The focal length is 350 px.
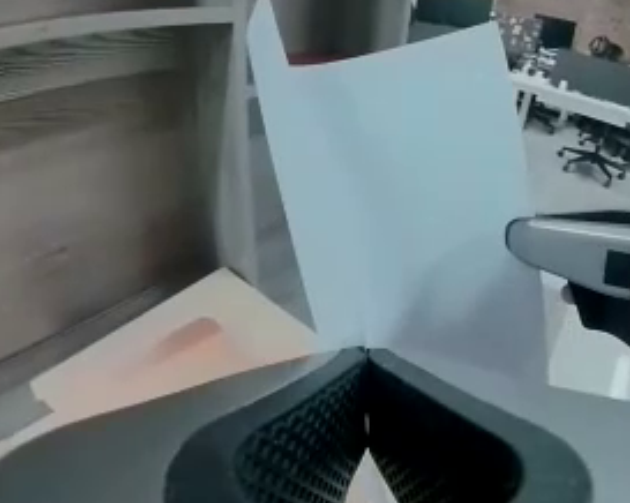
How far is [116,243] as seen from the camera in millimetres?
405

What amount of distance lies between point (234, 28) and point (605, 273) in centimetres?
30.2

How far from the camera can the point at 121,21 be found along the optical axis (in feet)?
0.60

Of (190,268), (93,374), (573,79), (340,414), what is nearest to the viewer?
(340,414)

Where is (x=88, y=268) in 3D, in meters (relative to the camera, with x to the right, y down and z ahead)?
(-0.269, 0.029, 0.393)

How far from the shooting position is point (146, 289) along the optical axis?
0.47 m

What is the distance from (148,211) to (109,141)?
0.10 m

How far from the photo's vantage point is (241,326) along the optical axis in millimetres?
360

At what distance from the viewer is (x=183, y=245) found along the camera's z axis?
1.572 feet

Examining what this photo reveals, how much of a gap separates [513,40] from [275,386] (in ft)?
8.70

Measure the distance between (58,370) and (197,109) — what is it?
0.948ft

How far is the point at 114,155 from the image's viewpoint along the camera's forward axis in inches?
13.73

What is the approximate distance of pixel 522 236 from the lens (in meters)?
0.18

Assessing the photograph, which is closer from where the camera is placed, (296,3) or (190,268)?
(296,3)

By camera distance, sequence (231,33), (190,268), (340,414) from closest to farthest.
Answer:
(340,414) < (231,33) < (190,268)

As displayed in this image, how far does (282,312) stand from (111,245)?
22.1 cm

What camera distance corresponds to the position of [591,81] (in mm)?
1584

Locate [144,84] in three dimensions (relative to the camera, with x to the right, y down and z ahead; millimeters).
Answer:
(-186, -169, 327)

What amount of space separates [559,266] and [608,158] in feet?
11.70

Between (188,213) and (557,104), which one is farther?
(557,104)

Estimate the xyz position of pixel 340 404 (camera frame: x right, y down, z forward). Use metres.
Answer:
(0.006, 0.043, 0.097)

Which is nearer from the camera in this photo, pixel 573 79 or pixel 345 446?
pixel 345 446

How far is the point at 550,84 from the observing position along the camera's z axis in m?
1.76
